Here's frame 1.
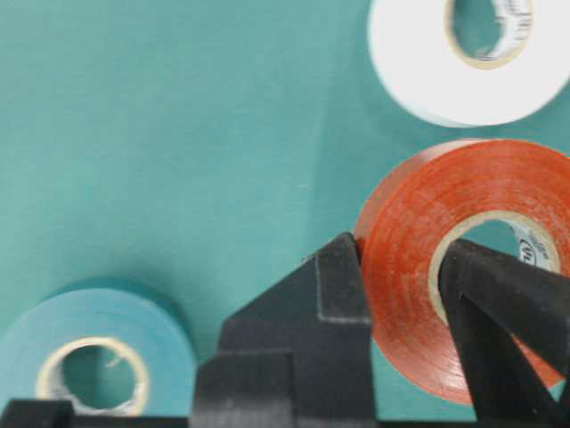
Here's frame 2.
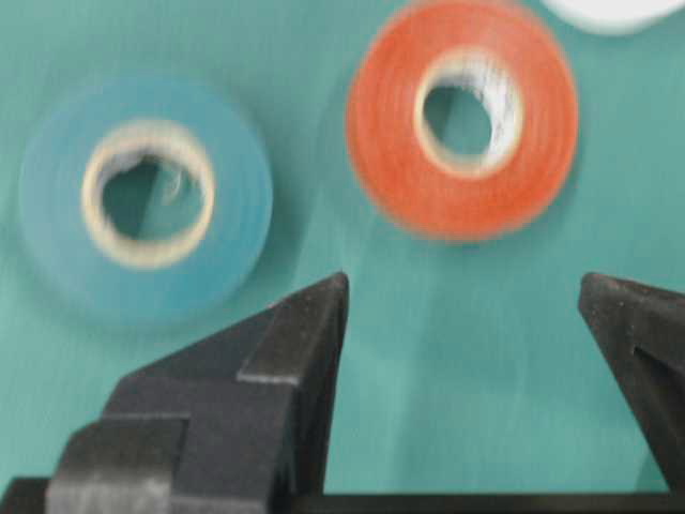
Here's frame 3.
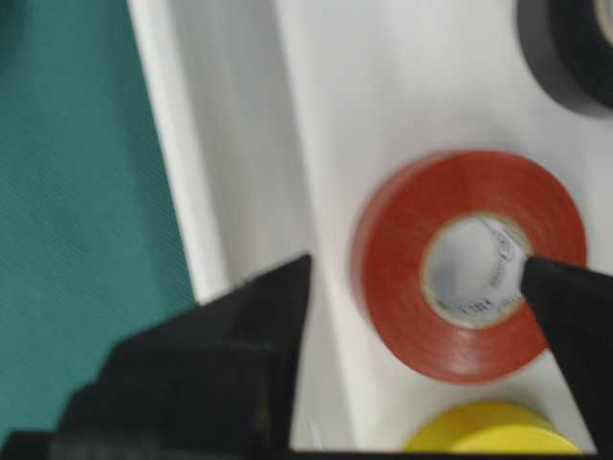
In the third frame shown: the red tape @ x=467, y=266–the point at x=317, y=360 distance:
2.3 inches
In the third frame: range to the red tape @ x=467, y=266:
7.8 inches
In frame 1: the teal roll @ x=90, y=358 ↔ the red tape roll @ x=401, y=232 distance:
5.3 inches
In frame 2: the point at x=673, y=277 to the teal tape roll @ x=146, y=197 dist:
7.4 inches
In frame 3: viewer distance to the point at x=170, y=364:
3.3 inches
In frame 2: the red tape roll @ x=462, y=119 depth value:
9.5 inches
